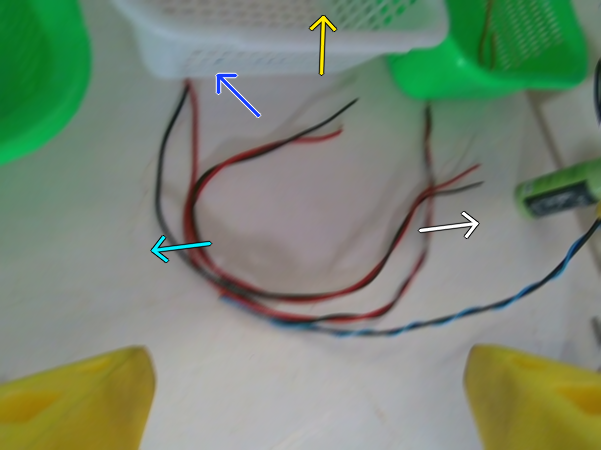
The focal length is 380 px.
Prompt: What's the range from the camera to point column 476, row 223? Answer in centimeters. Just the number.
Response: 42.8

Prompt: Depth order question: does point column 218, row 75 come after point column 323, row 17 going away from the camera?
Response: No.

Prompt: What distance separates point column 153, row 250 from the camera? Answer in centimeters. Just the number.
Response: 26.1

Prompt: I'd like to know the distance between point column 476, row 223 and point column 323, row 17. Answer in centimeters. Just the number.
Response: 27.9

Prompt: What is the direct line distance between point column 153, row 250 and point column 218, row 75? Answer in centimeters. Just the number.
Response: 14.6

